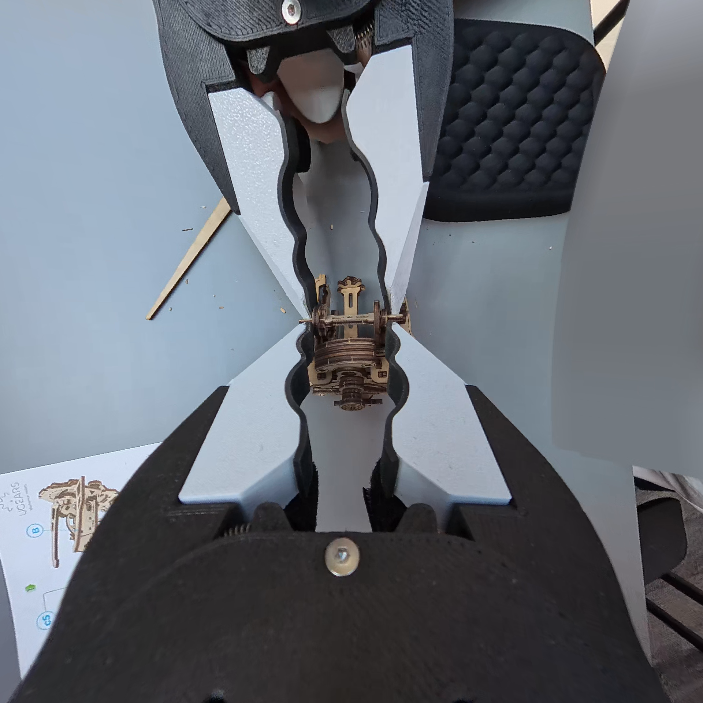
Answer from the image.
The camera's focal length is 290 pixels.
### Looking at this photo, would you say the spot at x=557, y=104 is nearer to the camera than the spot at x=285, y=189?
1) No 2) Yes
1

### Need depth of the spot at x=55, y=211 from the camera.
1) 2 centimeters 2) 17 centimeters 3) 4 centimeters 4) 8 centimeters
2

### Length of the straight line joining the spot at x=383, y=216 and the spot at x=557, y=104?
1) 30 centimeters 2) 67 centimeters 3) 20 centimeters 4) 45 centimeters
3

